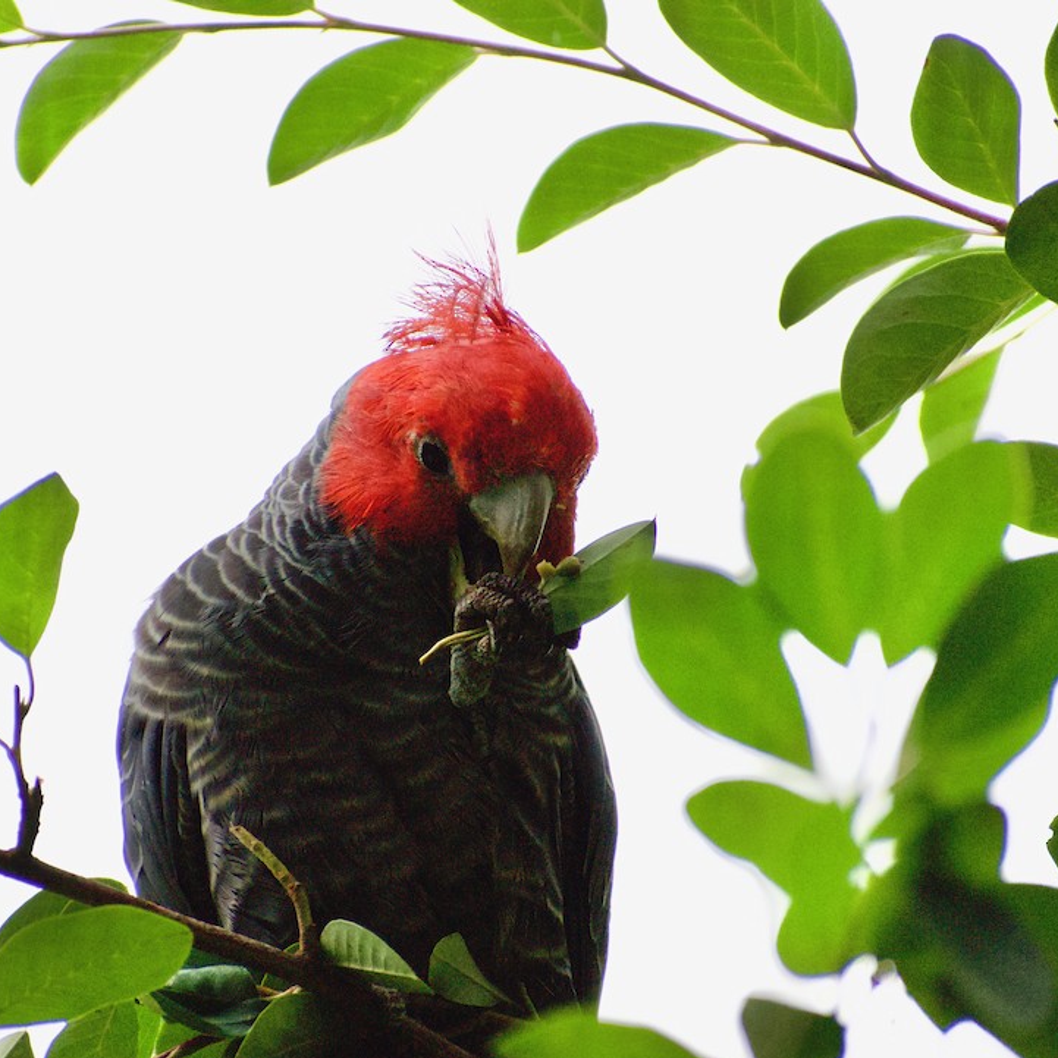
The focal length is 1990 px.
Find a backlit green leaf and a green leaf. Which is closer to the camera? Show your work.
Backlit green leaf: pixel (78, 964), depth: about 63.0 cm
Green leaf: pixel (816, 539), depth: about 43.8 cm
Depths: 43.8 < 63.0
Closer to the camera: green leaf
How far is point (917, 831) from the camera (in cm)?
42.9
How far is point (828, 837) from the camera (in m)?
0.43
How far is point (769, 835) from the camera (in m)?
0.43
